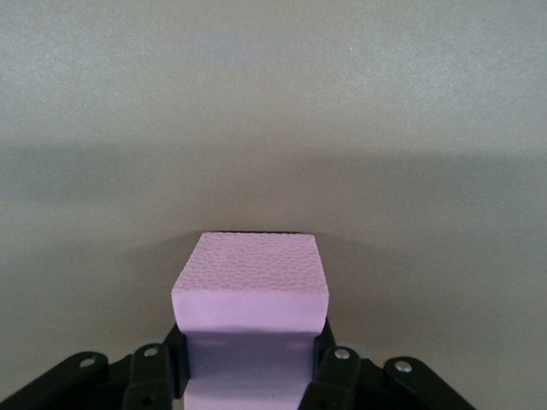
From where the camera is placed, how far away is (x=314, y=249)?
0.157 m

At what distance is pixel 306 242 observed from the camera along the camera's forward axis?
0.166 m

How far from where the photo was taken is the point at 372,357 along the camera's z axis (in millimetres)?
202

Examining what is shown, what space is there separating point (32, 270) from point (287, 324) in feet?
0.516

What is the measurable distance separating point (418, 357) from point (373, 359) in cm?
2.8

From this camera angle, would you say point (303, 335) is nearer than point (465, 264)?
Yes

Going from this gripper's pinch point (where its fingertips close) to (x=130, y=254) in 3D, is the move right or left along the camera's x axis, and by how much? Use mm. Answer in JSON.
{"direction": "left", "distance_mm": 71}

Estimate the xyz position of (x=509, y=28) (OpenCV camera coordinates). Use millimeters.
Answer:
(112, -86, 157)

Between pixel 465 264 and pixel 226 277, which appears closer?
pixel 226 277

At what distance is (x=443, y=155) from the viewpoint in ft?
0.566

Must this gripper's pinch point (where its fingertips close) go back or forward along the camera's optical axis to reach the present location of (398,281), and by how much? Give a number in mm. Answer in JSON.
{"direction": "forward", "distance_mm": 26}

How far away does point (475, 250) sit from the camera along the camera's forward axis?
7.34 inches

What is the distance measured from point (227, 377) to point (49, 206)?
0.435ft

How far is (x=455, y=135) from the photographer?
17.0 cm

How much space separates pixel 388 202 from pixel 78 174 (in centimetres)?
16.6

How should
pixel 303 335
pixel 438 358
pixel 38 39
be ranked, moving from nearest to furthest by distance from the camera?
pixel 303 335, pixel 38 39, pixel 438 358

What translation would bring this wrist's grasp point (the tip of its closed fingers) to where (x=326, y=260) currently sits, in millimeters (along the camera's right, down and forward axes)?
(39, -33, 22)

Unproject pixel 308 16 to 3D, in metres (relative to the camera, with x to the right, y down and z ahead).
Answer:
(0.015, -0.091, 0.155)

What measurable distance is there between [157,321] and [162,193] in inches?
3.09

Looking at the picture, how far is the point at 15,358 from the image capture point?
0.201 meters

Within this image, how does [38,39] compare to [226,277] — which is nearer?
[226,277]

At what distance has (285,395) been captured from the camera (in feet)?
0.428

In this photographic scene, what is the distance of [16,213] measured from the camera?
7.03 inches

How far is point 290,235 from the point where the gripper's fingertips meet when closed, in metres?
0.052

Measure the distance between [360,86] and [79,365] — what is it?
0.162 meters

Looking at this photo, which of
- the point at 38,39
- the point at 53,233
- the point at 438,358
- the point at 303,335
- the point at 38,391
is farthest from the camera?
the point at 438,358

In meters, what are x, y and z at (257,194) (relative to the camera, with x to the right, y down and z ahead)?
(-0.010, -0.008, 0.177)
